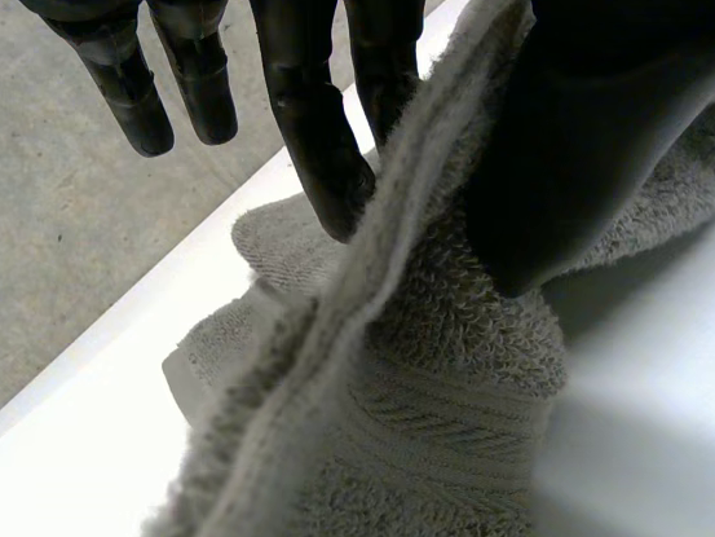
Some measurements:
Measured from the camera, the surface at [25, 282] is 0.595 m away.
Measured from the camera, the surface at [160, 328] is 0.488 m away.
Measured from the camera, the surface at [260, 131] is 0.735 m away.
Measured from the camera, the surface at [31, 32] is 0.582 m away.
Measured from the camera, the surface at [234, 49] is 0.705 m away.
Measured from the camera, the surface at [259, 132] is 0.734 m away.
